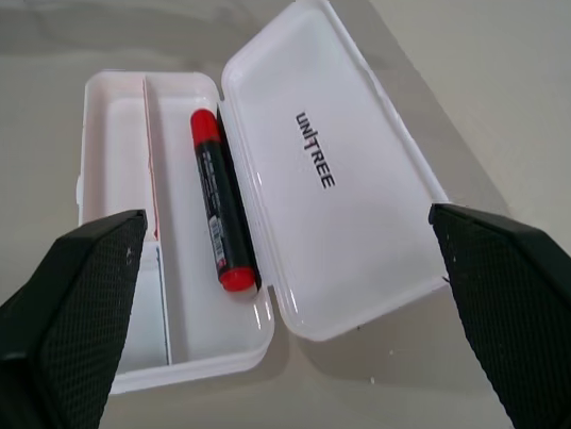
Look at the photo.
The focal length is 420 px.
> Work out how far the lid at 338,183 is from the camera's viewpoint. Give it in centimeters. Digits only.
20.7
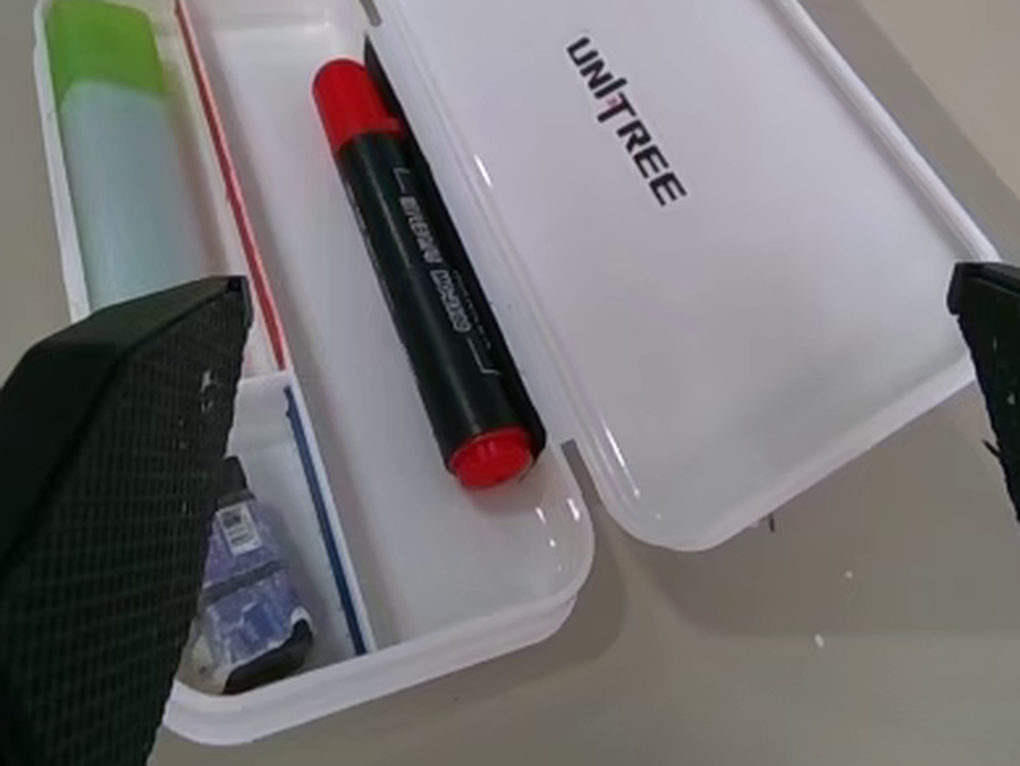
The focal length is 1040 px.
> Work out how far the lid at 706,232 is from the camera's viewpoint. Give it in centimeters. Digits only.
21.9
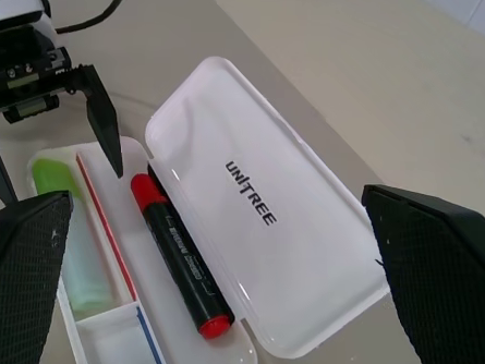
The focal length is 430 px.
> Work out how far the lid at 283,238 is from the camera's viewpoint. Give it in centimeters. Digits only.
24.5
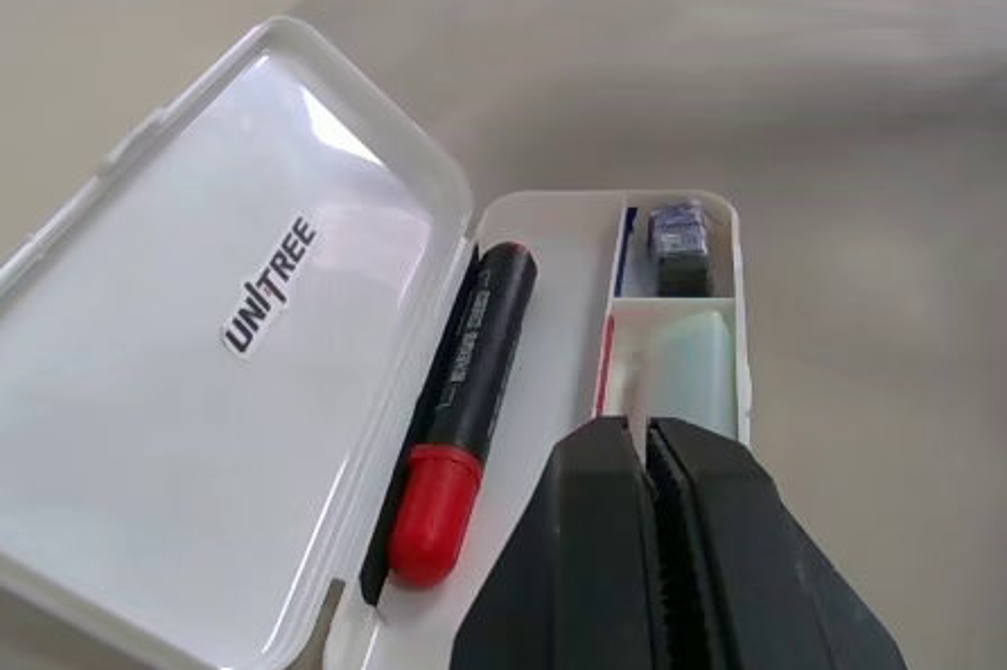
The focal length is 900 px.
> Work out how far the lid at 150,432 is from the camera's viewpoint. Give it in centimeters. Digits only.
18.2
